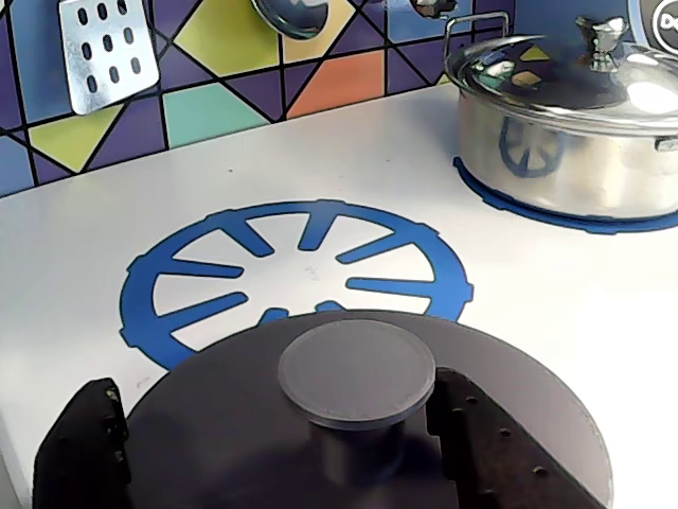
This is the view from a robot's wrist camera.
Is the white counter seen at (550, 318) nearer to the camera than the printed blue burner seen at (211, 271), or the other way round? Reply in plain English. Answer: The white counter, I think.
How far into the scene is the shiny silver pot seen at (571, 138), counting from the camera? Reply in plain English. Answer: Approximately 0.202 m.
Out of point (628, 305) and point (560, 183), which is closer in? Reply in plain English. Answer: Point (628, 305) is nearer the lens.
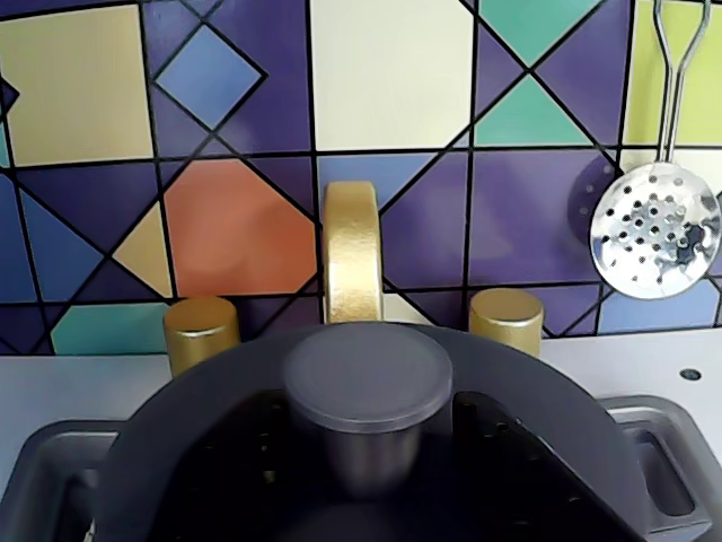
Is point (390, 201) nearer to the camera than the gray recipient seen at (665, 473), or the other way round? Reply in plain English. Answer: The gray recipient seen at (665, 473), I think.
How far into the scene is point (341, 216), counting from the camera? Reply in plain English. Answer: Approximately 0.218 m.
